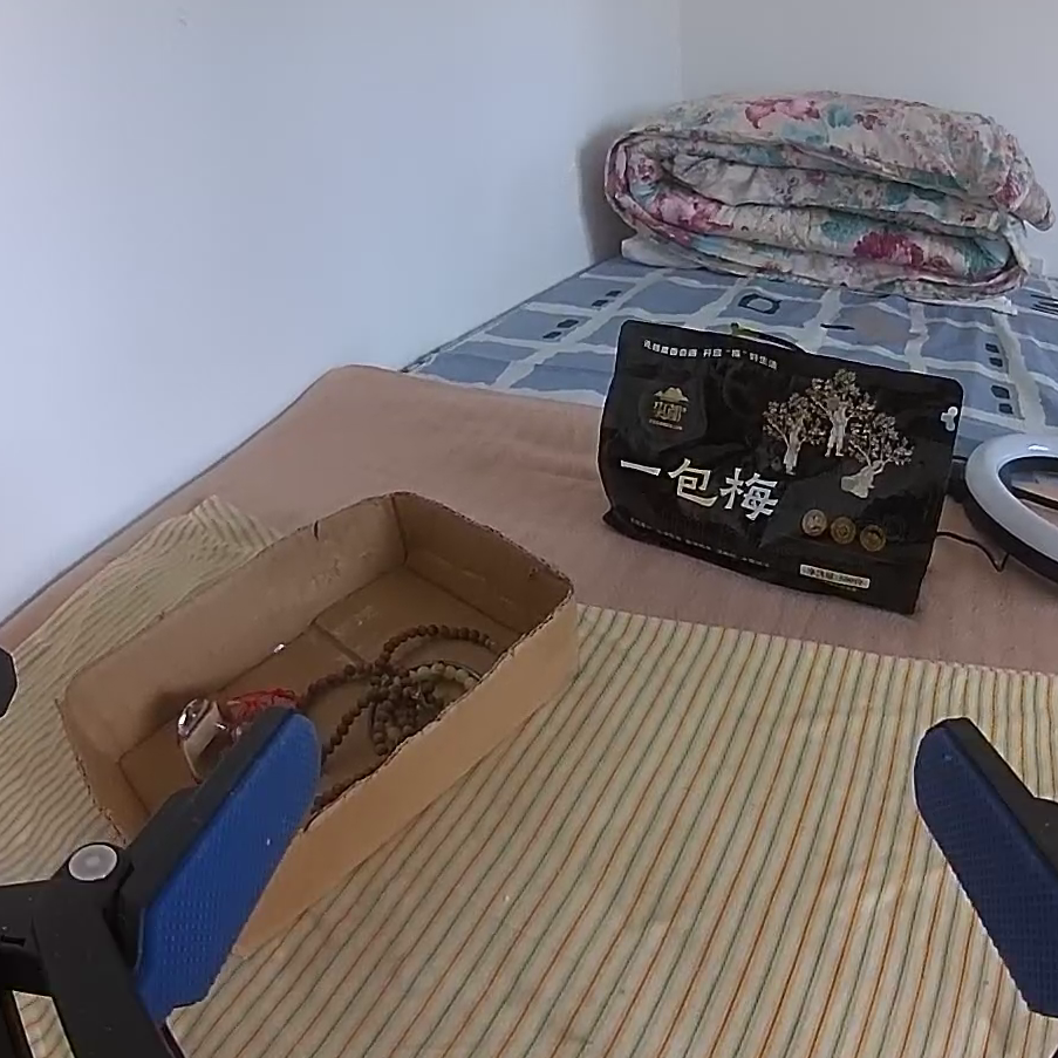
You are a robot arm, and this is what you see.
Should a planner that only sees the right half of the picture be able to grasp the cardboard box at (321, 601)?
no
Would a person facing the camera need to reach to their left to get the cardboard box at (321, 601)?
no
